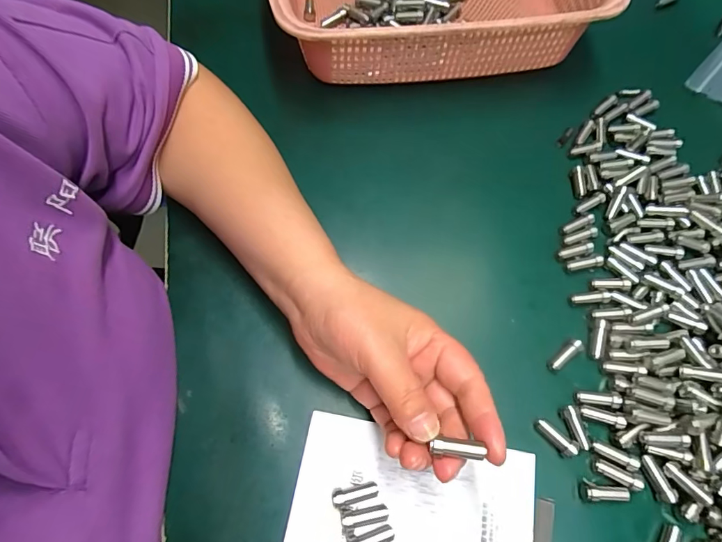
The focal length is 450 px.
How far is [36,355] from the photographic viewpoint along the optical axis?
0.714 ft

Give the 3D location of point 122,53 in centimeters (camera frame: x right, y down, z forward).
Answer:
(-14.7, -13.3, 27.5)

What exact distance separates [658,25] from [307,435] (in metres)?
0.545

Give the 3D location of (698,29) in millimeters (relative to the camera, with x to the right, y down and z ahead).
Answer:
(348, -249, 461)

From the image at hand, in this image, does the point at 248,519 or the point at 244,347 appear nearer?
the point at 248,519

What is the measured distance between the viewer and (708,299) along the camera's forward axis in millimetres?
324

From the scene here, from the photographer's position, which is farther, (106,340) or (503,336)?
(503,336)

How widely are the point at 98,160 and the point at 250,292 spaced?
0.417 ft

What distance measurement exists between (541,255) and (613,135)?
5.61 inches

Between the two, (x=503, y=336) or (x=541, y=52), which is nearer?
(x=503, y=336)

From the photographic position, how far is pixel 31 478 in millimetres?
207

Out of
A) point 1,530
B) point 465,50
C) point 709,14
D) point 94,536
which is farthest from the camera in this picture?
point 709,14

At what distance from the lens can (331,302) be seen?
249mm

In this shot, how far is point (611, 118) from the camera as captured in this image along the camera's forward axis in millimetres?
402

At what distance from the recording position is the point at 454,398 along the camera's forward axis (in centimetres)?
25.1

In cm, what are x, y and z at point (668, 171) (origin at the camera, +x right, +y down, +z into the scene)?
(25.7, -8.3, 37.5)

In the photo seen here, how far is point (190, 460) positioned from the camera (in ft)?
0.902

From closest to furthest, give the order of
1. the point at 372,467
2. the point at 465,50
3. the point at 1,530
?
1. the point at 1,530
2. the point at 372,467
3. the point at 465,50

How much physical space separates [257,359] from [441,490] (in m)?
0.145

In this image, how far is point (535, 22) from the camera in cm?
35.7

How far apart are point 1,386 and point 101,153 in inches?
5.43

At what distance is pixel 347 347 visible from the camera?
0.795 feet

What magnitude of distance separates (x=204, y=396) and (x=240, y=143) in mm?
171
